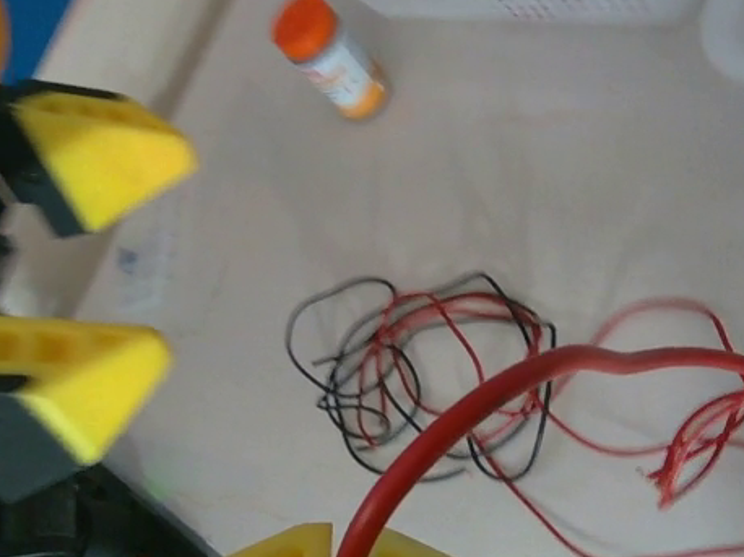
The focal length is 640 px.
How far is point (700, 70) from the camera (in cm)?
42.1
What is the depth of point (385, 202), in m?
0.536
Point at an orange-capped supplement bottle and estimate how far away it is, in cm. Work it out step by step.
Location: (309, 33)
Edge pixels: (284, 5), (381, 106)
Apparent size = √((381 - 284)² + (106 - 5)²) = 140 px
Real size ≈ 11.6 cm
Distance from the camera = focal length × real size / apparent size = 640 × 11.6 / 140 = 53.0 cm
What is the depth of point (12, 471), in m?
0.176
